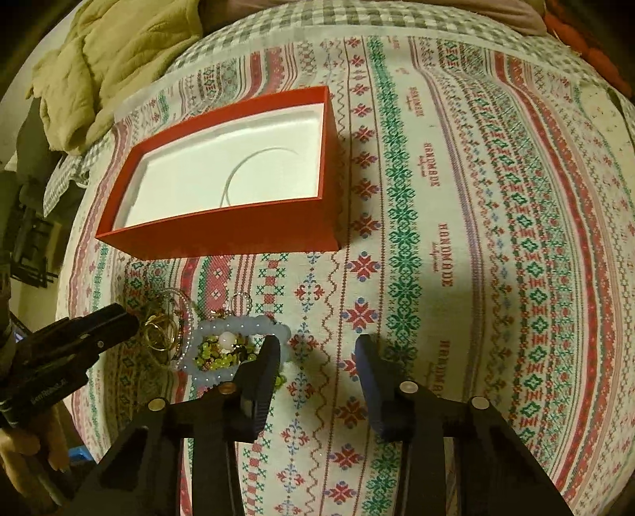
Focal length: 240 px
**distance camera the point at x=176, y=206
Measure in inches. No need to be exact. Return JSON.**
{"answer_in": 6}

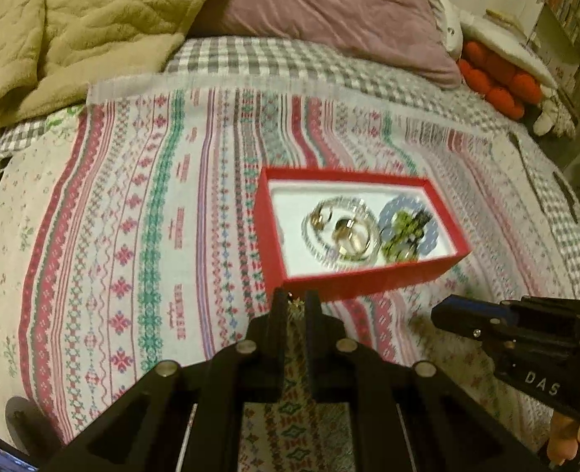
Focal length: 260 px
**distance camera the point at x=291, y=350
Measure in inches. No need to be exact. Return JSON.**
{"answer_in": 7}

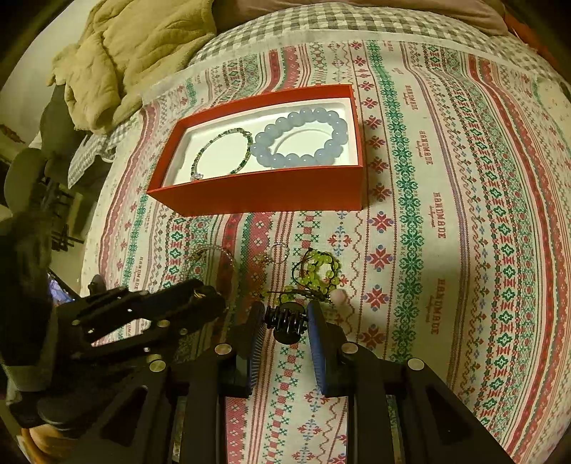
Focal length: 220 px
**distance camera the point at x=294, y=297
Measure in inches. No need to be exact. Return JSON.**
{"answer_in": 6}

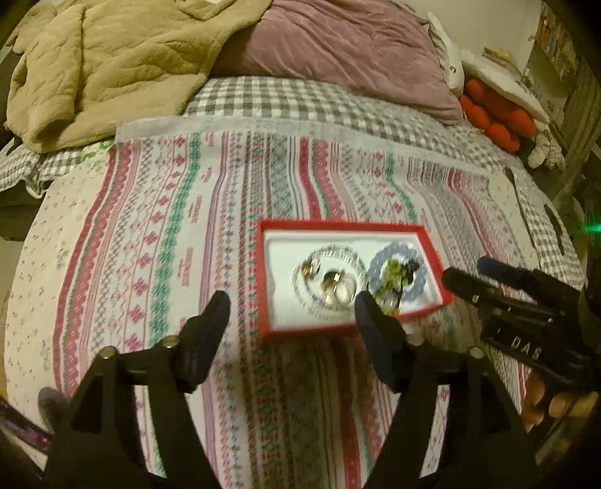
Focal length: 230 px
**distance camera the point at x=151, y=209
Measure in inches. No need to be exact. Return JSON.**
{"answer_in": 9}

